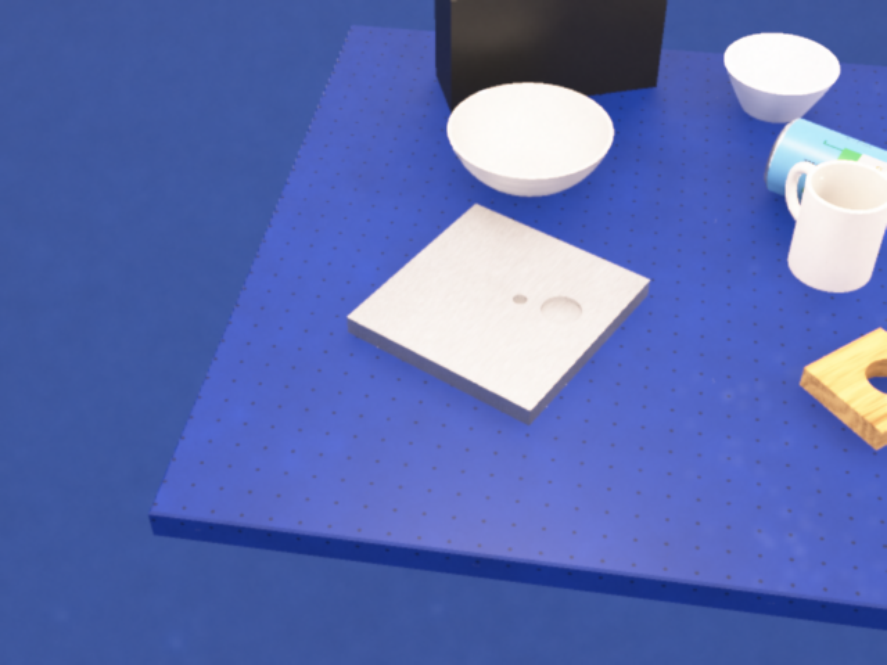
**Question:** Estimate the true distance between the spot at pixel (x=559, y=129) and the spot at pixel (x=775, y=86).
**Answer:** About 26 centimeters.

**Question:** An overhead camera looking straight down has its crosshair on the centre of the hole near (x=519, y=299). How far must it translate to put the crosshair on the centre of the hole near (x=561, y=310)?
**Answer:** About 4 centimeters.

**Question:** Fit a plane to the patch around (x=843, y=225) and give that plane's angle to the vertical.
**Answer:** About 0 degrees.

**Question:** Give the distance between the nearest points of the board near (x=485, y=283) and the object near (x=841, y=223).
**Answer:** About 14 centimeters.

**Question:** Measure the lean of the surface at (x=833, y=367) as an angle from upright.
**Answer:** About 90 degrees.

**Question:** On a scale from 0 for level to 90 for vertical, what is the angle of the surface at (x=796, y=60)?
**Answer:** About 65 degrees.

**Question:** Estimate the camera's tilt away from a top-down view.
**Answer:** About 46 degrees.

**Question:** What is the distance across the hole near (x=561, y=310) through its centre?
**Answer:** About 4 centimeters.

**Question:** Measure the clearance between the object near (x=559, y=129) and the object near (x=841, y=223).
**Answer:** About 17 centimeters.

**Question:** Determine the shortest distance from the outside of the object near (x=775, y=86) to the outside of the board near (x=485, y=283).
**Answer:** About 29 centimeters.

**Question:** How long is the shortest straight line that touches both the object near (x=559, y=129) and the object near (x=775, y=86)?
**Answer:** About 15 centimeters.

